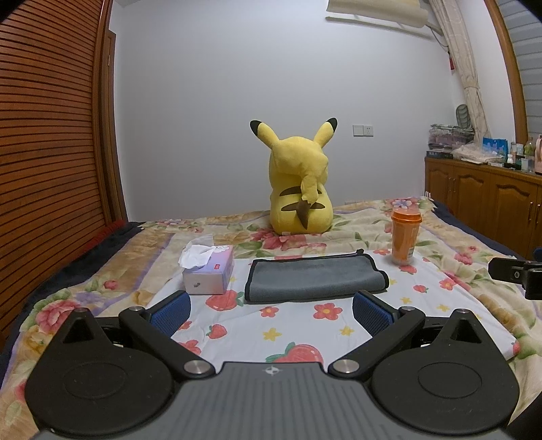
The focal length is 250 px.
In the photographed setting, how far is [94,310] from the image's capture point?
1.401ft

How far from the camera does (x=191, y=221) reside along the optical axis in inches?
44.82

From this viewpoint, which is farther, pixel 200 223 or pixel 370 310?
pixel 200 223

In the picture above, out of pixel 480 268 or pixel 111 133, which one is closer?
pixel 480 268

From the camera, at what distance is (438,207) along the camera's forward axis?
1058 millimetres

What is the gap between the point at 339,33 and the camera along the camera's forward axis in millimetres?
1503

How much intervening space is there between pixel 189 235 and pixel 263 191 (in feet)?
3.355

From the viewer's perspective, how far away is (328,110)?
1.724m

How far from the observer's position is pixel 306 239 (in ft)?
2.791

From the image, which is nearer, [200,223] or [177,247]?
[177,247]

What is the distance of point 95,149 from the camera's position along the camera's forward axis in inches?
30.76

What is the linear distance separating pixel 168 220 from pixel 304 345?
0.962 metres

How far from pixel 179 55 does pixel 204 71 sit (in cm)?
27.6

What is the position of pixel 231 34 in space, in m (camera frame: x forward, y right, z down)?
(1.483, -0.329, -1.552)

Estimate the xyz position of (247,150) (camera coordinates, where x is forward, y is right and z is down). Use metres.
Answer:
(1.799, -0.199, -0.621)

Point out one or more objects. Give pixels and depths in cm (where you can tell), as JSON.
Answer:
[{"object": "orange lidded cup", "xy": [404, 235], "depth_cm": 56.8}, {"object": "tissue box", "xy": [210, 270], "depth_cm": 51.6}, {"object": "wooden cabinet", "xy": [481, 193], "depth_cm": 121.2}, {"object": "white strawberry-print cloth", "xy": [305, 335], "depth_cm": 39.3}, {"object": "slatted wooden wardrobe", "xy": [44, 135]}, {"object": "yellow plush toy", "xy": [299, 182], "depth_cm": 87.9}]

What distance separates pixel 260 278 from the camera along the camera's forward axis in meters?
0.565

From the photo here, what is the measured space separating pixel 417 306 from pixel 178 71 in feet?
6.805
